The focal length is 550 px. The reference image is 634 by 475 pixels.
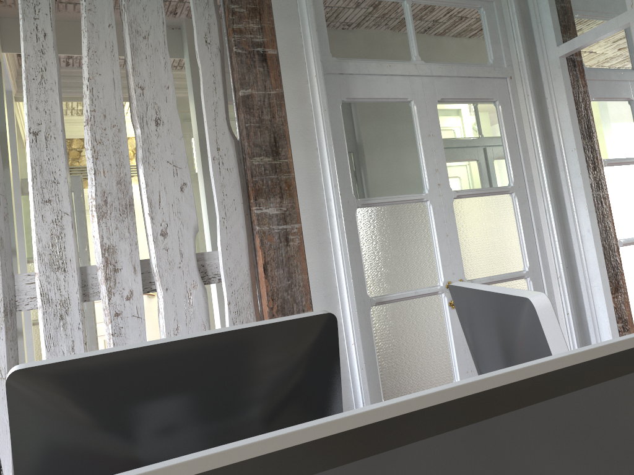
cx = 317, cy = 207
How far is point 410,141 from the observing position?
2.46m

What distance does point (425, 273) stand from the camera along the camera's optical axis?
7.85ft

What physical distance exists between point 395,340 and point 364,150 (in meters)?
0.81

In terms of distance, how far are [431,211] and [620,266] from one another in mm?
1060

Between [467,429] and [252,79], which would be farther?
[252,79]

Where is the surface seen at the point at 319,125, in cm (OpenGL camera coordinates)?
(1, 33, -221)

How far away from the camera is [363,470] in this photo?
27 centimetres

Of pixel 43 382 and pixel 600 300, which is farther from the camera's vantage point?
pixel 600 300

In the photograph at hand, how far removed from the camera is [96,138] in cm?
190

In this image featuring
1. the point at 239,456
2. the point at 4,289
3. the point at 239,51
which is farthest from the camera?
the point at 239,51

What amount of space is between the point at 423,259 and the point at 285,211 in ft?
2.27

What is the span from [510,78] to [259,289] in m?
1.66

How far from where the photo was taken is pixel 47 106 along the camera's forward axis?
72.8 inches

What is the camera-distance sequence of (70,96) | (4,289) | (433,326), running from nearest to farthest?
1. (4,289)
2. (433,326)
3. (70,96)

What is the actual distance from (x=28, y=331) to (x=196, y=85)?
6.53 ft

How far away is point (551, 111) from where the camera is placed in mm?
2723

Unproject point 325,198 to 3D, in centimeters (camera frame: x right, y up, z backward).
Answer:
(3, 3, -217)

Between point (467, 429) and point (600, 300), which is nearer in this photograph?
point (467, 429)

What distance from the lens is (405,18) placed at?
256cm

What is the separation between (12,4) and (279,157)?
6.91 ft

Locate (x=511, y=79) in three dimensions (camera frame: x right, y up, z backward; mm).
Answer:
(972, 638, -2744)

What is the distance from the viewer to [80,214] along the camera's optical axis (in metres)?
3.99

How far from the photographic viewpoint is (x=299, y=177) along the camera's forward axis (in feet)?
7.03
